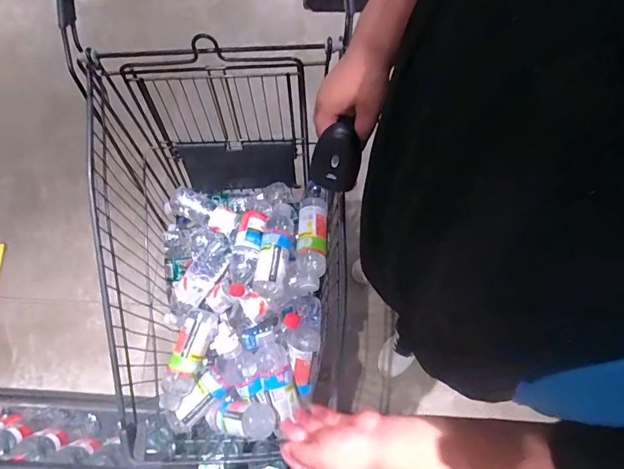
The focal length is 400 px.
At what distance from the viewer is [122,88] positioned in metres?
0.777

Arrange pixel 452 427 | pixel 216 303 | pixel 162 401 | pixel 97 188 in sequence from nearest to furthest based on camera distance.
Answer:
pixel 452 427 < pixel 97 188 < pixel 162 401 < pixel 216 303

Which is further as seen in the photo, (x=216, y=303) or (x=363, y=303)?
(x=363, y=303)

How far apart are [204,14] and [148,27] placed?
250 mm

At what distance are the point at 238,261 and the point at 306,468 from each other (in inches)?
18.93

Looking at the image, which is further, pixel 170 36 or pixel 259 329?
pixel 170 36

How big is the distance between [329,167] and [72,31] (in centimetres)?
51.6

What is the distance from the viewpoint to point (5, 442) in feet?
3.401

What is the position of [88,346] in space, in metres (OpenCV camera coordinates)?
(-0.828, 0.414, 1.473)

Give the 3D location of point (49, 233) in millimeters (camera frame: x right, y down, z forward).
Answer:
(-1060, -4, 1612)

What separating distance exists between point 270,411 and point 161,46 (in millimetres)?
1536

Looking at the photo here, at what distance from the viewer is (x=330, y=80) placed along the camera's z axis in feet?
1.652

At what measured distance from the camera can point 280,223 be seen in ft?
2.940

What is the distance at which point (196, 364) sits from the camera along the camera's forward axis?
855 millimetres

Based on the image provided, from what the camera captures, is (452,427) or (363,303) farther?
(363,303)

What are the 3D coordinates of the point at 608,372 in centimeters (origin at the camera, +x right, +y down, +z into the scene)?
(17.6, 8.2, 23.6)

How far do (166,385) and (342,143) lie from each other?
0.644m

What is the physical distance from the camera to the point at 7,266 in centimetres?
154.6

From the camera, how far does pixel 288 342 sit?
0.848 m

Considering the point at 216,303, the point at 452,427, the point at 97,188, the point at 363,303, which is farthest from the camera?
the point at 363,303

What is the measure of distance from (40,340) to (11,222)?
1.512 feet

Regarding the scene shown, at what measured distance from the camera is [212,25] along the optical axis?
5.217 ft

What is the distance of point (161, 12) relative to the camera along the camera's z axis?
147.6 cm
